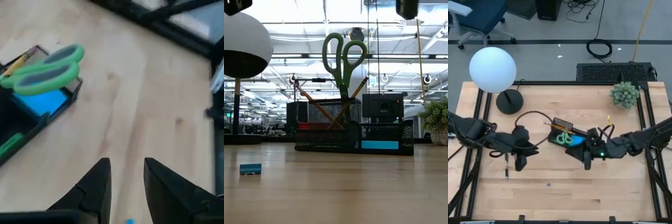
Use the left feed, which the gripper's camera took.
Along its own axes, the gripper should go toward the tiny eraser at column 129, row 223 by 0.023 metres right and 0.196 metres down.
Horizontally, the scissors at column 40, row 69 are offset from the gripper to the left.
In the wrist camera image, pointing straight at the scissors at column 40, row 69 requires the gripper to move up.
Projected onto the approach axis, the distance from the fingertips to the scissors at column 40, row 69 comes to 0.132 metres.
